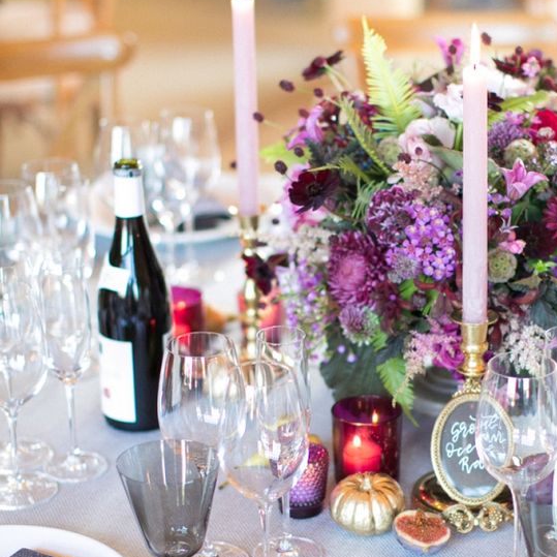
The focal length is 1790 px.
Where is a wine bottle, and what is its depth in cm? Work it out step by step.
Pixel: (130, 310)
Endpoints: (130, 159), (132, 428)
Apparent size = √((132 - 130)² + (428 - 159)²) = 269 px
Real size ≈ 28.9 cm
Depth = focal length × real size / apparent size = 1790 × 28.9 / 269 = 192.3 cm
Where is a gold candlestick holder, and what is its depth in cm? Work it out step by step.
Pixel: (459, 449)
Endpoints: (461, 531), (467, 322)
Apparent size = √((467 - 461)² + (531 - 322)²) = 209 px
Real size ≈ 20.0 cm
Depth = focal length × real size / apparent size = 1790 × 20.0 / 209 = 171.3 cm
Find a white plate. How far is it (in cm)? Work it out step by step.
Pixel: (198, 237)
Endpoints: (91, 214), (279, 197)
Apparent size = √((279 - 91)² + (214 - 197)²) = 189 px
Real size ≈ 25.8 cm
Depth = focal length × real size / apparent size = 1790 × 25.8 / 189 = 244.3 cm
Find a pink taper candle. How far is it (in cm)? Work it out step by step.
Pixel: (473, 187)
Endpoints: (475, 24), (475, 321)
Apparent size = 321 - 24 = 297 px
Real size ≈ 27.4 cm
Depth = focal length × real size / apparent size = 1790 × 27.4 / 297 = 165.1 cm
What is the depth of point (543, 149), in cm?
179.1
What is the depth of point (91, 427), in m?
1.903
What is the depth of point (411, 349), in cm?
175.8
